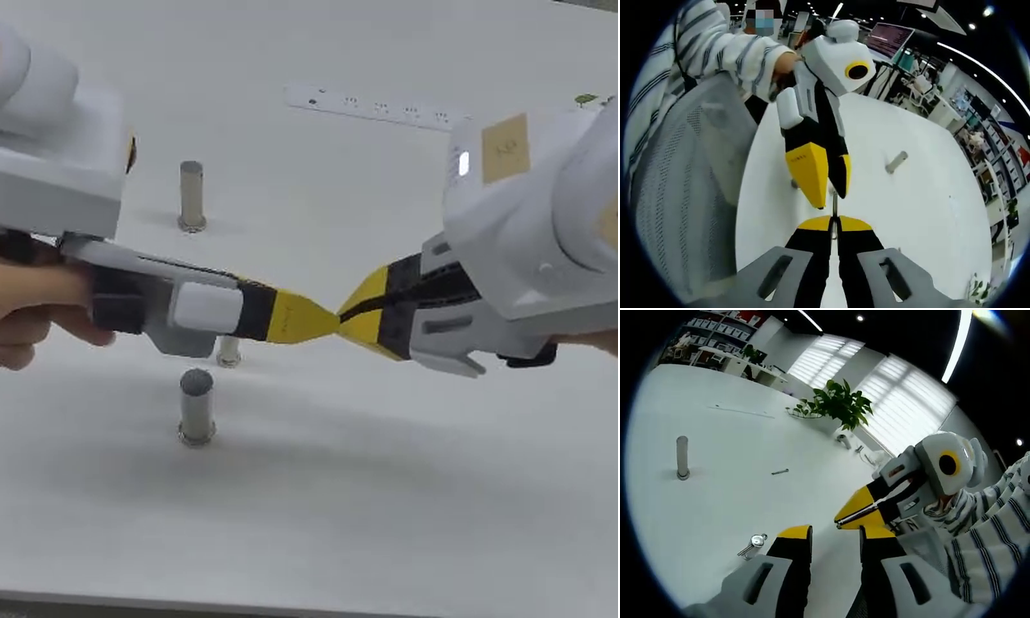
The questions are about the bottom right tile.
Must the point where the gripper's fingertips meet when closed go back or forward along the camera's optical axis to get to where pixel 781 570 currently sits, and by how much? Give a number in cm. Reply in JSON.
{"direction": "back", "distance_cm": 7.1}

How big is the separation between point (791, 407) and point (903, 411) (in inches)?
81.51

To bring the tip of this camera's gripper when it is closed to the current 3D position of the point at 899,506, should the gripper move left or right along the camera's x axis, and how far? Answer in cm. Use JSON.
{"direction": "right", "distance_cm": 6.9}

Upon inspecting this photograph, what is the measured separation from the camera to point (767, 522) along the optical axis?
177mm

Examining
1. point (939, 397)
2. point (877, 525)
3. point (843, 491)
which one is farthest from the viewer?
point (939, 397)

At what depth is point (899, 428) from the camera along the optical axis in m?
2.123

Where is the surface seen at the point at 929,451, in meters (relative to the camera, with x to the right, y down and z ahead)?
(0.106, -0.016, 0.122)

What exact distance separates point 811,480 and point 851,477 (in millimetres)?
248

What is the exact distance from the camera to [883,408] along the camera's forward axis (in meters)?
2.196

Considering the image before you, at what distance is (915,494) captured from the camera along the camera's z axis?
5.42 inches

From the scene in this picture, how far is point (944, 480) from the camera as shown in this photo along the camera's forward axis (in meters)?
0.113

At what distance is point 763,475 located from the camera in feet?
0.804

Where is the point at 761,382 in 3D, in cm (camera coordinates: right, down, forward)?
(-178.6, -207.3, 253.7)

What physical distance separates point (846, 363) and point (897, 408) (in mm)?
1548

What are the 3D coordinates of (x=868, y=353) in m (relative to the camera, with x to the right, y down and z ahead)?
(0.770, -2.475, 2.142)

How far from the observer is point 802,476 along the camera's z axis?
0.338m

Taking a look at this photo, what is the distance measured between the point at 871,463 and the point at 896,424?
1.487 meters

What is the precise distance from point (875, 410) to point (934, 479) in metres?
2.457

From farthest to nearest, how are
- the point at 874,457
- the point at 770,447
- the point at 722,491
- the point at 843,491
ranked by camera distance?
the point at 874,457, the point at 843,491, the point at 770,447, the point at 722,491

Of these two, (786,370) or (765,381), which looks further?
(786,370)

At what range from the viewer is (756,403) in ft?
1.585

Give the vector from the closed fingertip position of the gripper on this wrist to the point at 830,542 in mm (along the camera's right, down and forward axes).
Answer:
(-10, 85, 112)

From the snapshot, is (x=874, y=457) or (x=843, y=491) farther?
(x=874, y=457)

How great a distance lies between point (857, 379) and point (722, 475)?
2.880m

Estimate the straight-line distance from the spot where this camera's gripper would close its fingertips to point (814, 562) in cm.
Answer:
11.3

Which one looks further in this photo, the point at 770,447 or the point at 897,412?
the point at 897,412

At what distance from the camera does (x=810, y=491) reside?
31.2 centimetres
